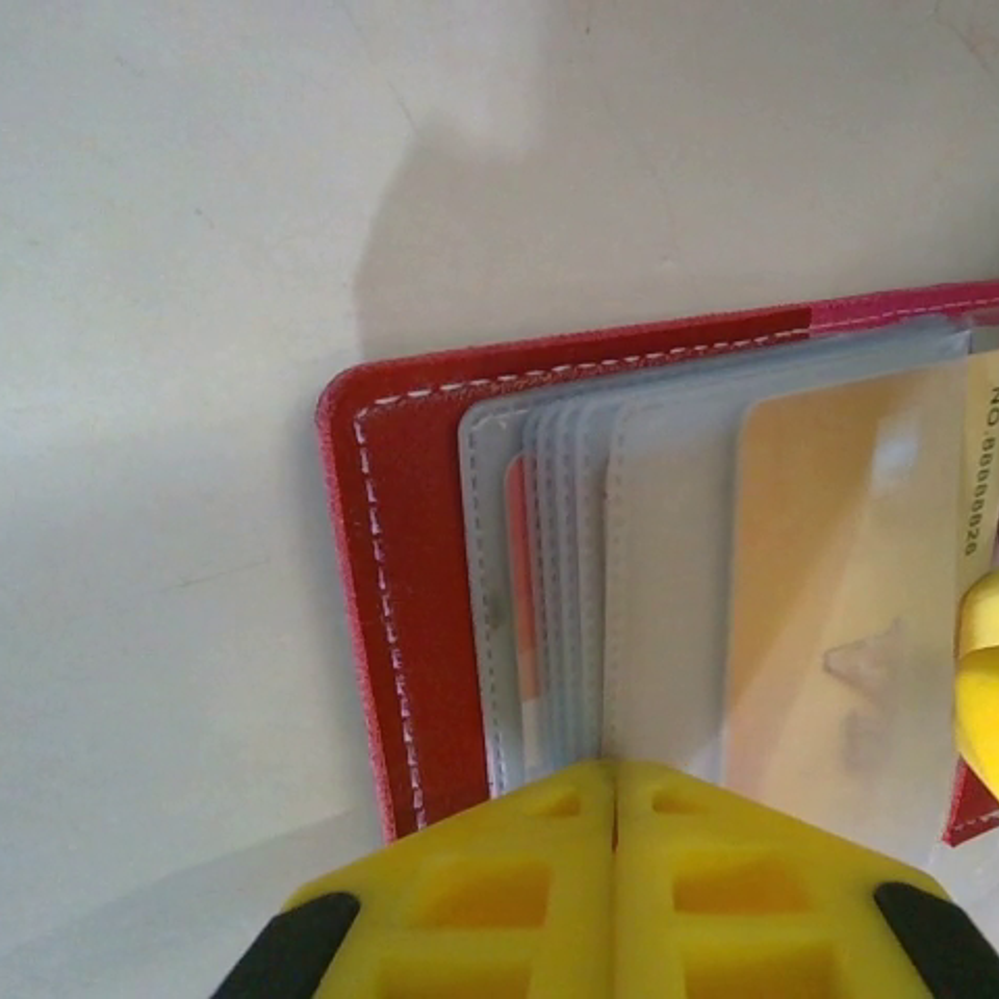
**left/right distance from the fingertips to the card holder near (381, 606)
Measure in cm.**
2.3 cm to the left.

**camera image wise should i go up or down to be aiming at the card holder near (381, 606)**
Up.

